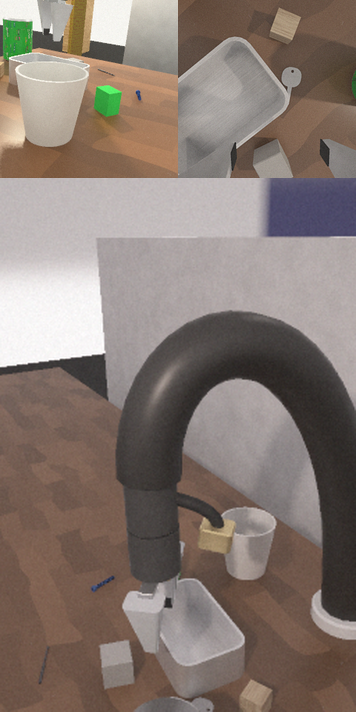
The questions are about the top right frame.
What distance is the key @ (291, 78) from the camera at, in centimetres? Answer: It's roughly 19.2 cm from the lens.
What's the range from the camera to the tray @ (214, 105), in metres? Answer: 0.193 m from the camera.
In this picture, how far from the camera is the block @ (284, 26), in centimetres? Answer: Roughly 16.1 cm from the viewpoint.
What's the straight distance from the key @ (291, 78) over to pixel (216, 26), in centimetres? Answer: ~11.6 cm
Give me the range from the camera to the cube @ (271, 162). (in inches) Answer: Approximately 6.7 in.
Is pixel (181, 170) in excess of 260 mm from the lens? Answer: no
